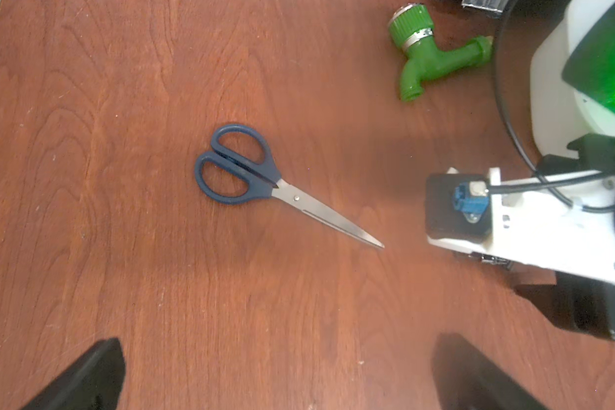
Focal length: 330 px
If a detector's box for the green plastic tap at (432, 61) landed squarely on the scissors at (260, 175), is the box displaced to the right or left of where it belongs?
Answer:
left
Someone behind the camera has a finger on the green plastic tap at (432, 61). Should I tell them to slide it left or right to reach the scissors at (260, 175)?
Answer:
left
If detections are sorted by top-left-origin y in descending order, which comes first, the green plastic tap at (432, 61) or the scissors at (260, 175)?
Answer:
the scissors
